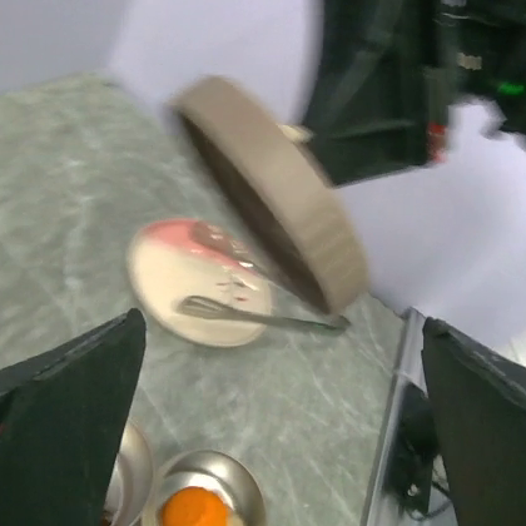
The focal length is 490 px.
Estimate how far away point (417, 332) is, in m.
0.893
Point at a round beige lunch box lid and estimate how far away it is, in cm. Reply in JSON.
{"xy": [273, 183], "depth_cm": 16.1}
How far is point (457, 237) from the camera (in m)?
0.838
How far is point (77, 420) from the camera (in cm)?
10.6
